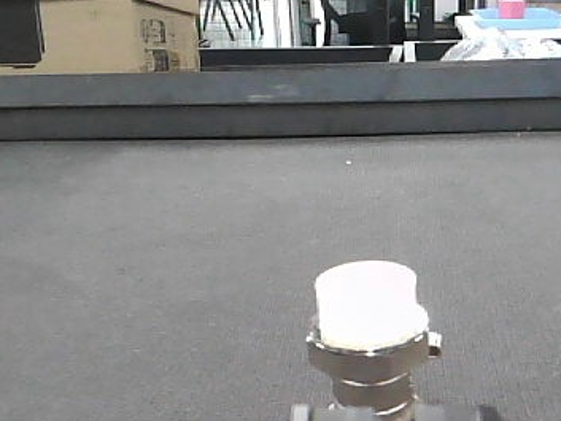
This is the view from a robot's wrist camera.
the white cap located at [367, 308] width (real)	3.8 cm
